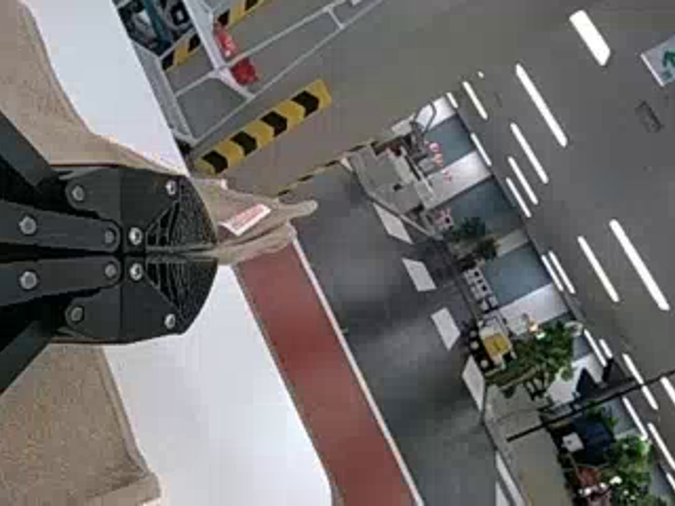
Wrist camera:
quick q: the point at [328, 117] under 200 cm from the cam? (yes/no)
no

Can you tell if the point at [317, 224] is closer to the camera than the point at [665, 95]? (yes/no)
no

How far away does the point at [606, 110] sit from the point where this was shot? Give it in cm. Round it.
417 cm

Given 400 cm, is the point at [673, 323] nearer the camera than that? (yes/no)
no

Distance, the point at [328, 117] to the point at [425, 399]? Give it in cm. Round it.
294 cm

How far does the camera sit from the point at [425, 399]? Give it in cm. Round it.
429 cm

